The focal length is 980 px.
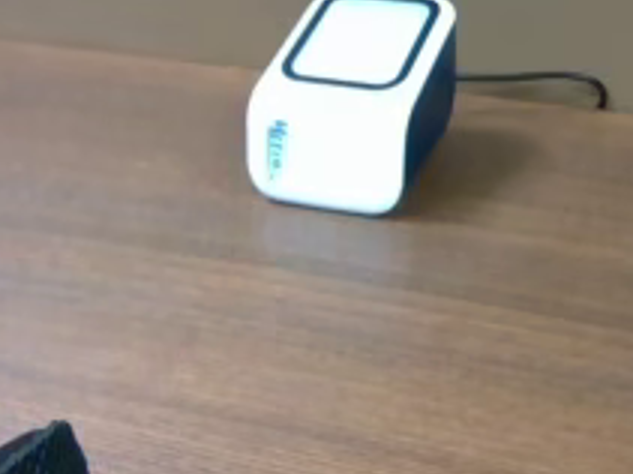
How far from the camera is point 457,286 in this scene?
45.6 cm

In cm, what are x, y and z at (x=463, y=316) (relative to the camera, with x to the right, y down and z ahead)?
(6.6, 3.6, 43.7)

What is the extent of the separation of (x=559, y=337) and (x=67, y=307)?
0.720ft

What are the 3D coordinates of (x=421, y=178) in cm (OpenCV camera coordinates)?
(5.9, -3.2, 55.0)

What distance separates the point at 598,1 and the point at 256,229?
25.3cm

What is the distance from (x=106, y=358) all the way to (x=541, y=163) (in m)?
0.257

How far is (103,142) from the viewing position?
2.060ft

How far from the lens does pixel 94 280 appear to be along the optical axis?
495mm

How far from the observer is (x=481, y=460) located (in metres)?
0.360

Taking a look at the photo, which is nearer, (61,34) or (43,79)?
(43,79)

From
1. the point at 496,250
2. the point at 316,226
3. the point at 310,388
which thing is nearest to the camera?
the point at 310,388

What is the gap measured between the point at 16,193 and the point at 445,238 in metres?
0.239

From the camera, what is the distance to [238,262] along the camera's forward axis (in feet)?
1.621

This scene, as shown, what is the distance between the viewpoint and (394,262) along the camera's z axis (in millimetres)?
479

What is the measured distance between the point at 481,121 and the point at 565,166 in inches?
3.15

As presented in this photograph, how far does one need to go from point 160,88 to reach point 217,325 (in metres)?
0.285

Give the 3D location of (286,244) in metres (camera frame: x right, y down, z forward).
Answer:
(-0.013, 0.003, 0.503)

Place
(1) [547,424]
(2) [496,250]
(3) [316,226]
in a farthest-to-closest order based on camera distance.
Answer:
(3) [316,226] > (2) [496,250] > (1) [547,424]

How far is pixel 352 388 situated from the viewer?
15.92 inches

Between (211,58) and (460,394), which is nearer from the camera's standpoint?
(460,394)

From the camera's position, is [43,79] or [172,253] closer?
[172,253]

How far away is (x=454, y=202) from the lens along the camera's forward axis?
1.727 feet

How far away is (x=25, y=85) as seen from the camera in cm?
71.5
